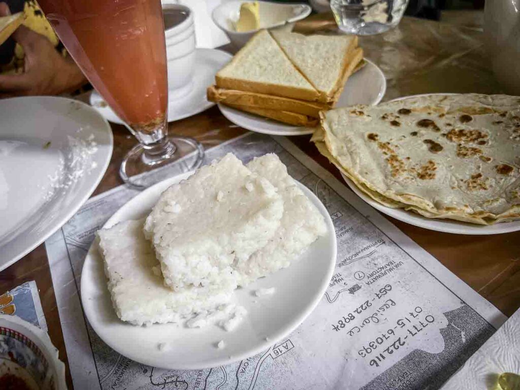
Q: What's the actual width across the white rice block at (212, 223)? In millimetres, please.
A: 89 mm
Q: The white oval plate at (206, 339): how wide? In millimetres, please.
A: 149 mm
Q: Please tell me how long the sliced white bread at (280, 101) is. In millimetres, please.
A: 145 mm
